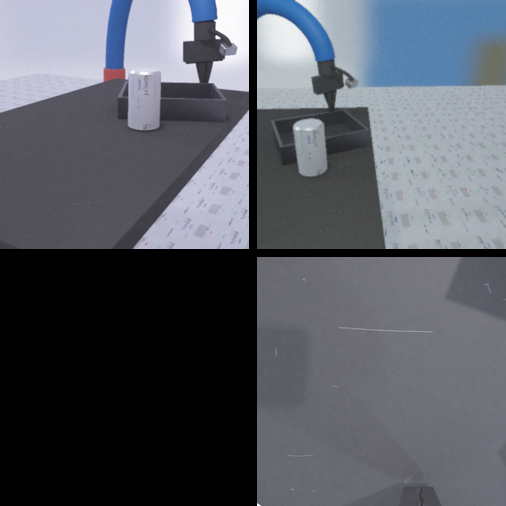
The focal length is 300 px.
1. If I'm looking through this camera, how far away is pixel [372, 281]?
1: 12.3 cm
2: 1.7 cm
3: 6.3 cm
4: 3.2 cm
1
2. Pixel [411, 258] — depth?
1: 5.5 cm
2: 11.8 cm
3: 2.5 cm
2
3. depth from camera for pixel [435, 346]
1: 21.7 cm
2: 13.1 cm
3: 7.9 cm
2
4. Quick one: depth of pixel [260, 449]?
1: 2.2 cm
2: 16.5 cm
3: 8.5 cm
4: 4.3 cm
2
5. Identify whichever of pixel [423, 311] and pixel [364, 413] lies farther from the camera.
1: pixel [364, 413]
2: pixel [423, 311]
1
